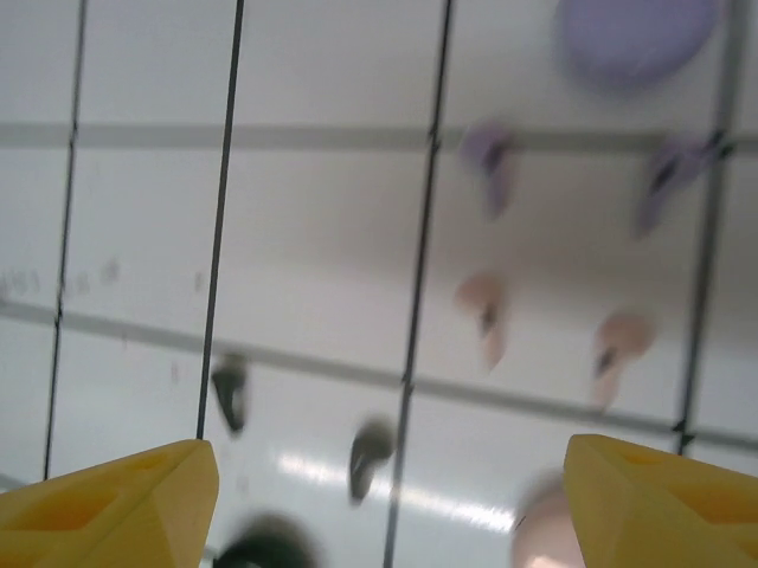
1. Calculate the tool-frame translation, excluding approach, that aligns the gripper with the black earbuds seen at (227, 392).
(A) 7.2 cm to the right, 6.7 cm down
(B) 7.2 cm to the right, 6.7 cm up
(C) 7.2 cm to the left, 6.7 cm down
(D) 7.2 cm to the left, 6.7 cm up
C
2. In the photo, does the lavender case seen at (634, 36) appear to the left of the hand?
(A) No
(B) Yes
A
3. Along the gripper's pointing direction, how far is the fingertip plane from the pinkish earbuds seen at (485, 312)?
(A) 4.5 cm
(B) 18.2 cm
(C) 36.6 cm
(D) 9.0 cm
D
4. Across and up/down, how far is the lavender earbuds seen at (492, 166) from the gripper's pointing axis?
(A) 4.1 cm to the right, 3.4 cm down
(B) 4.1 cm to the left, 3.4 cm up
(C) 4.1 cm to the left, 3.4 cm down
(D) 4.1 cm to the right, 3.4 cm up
D
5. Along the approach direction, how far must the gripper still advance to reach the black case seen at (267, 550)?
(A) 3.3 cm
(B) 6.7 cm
B
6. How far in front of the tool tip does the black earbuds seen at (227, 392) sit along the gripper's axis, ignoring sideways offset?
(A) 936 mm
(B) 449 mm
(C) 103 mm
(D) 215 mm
C
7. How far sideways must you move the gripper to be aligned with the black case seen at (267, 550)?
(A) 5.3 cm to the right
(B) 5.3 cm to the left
B
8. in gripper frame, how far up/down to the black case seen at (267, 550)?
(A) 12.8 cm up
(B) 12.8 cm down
B
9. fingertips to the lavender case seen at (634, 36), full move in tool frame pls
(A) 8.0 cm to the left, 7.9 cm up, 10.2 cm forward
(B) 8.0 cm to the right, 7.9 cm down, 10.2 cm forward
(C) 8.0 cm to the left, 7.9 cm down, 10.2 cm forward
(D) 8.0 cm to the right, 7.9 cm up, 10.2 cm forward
D
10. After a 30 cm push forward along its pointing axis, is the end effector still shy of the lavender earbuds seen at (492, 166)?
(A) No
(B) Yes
A
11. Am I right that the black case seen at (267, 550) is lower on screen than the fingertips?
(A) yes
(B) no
A
